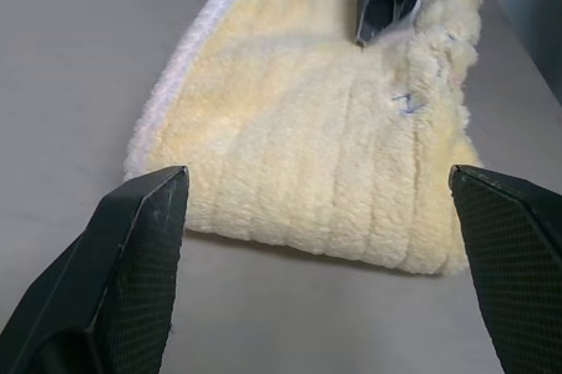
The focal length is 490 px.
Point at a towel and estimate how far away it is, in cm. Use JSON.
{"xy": [318, 141], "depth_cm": 16.9}
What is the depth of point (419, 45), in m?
0.193
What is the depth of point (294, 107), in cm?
18.0
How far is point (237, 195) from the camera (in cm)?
16.2
